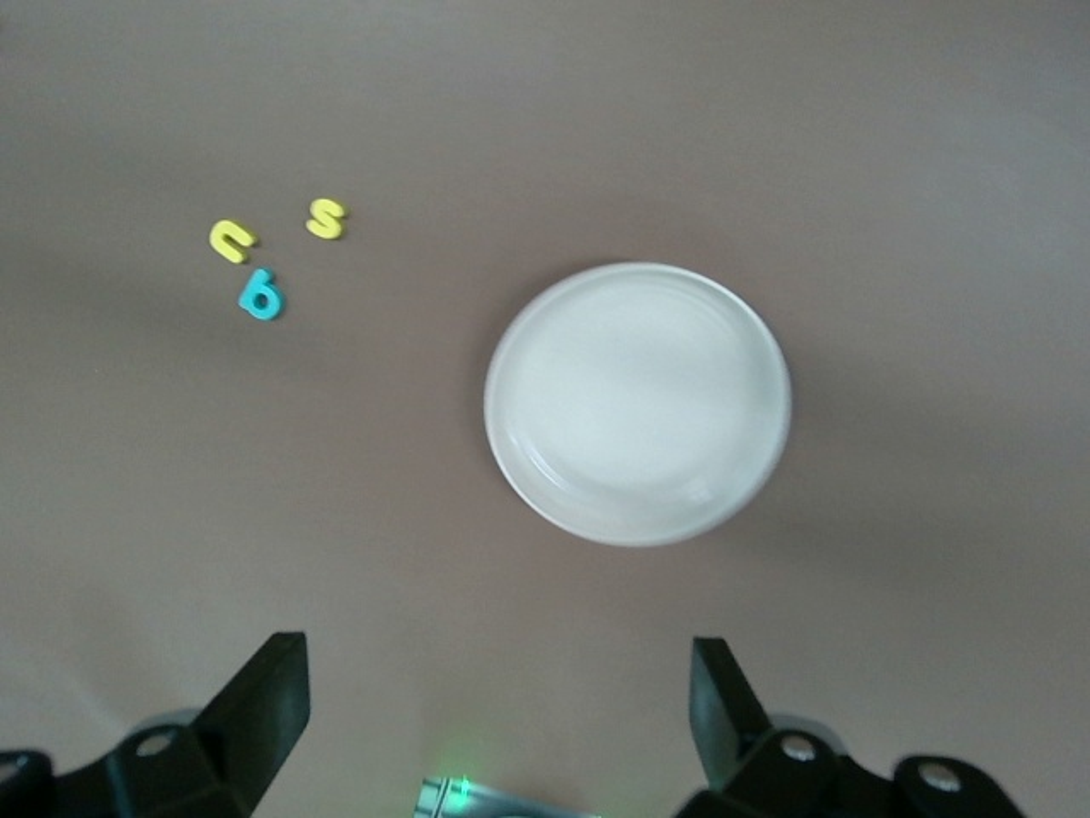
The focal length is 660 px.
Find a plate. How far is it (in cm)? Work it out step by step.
Pixel: (637, 387)
Edge pixels: (484, 403), (789, 403)
Size in the image = 789 - 484 = 305 px
True size ≈ 20.1 cm
Distance from the camera = focal length · true size / size in the image = 660 · 20.1 / 305 = 43.5 cm
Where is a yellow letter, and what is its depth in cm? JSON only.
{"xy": [327, 212], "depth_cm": 42.0}
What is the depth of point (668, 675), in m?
0.543
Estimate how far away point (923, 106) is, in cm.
38.1
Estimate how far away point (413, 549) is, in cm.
51.7
